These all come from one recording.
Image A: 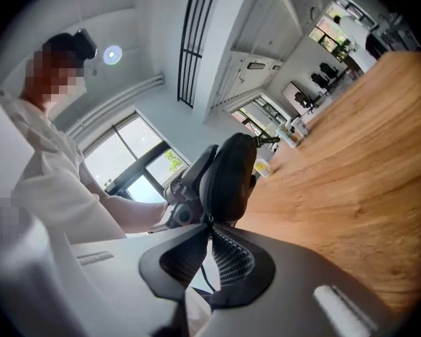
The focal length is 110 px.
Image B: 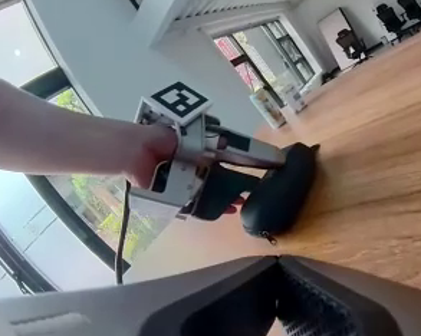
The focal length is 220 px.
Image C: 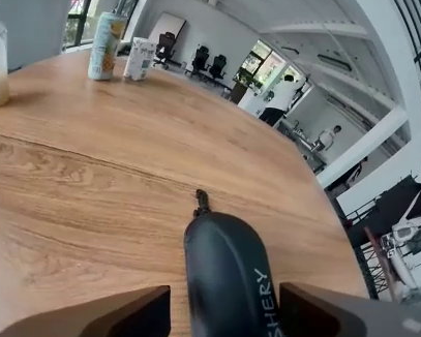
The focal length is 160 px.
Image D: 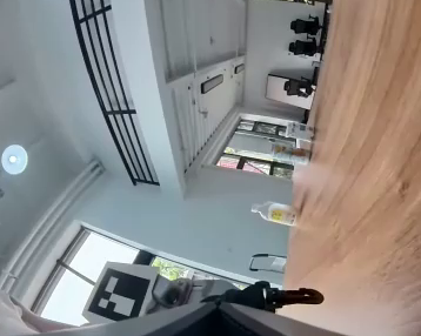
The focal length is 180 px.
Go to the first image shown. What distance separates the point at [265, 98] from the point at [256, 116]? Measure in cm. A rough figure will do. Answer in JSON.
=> {"answer_cm": 169}
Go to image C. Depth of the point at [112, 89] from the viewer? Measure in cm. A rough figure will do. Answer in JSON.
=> {"answer_cm": 29}
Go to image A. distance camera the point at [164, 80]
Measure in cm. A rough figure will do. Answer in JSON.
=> {"answer_cm": 303}
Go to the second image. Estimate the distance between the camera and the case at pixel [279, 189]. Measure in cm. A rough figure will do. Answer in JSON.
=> {"answer_cm": 25}
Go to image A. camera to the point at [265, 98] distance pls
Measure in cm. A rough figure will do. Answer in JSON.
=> {"answer_cm": 471}
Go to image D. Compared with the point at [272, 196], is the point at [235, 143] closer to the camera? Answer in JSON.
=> {"answer": false}
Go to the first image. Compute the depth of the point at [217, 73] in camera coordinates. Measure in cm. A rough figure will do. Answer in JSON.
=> {"answer_cm": 187}
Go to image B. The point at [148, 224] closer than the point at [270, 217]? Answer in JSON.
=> {"answer": false}
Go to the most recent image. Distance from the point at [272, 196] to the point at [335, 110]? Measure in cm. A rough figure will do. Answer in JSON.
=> {"answer_cm": 298}
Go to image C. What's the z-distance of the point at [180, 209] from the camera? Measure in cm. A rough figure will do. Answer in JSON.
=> {"answer_cm": 16}
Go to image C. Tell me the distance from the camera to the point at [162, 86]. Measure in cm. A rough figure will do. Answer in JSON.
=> {"answer_cm": 42}
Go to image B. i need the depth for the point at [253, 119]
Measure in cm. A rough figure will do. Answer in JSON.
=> {"answer_cm": 347}
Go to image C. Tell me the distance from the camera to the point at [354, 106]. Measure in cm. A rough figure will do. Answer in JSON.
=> {"answer_cm": 332}
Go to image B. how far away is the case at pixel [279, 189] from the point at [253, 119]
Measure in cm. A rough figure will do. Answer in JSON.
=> {"answer_cm": 339}
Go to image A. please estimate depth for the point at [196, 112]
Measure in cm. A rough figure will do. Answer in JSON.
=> {"answer_cm": 298}
